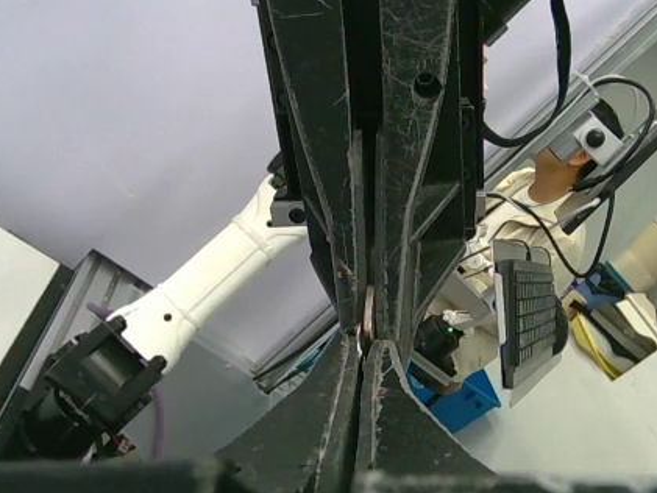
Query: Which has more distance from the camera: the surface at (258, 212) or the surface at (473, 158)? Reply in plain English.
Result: The surface at (258, 212), it's more distant.
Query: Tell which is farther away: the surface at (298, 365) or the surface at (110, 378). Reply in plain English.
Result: It's the surface at (298, 365).
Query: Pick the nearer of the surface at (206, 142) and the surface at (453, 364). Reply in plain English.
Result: Looks like the surface at (206, 142).
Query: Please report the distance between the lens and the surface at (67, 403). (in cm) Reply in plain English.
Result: I'd estimate 53 cm.
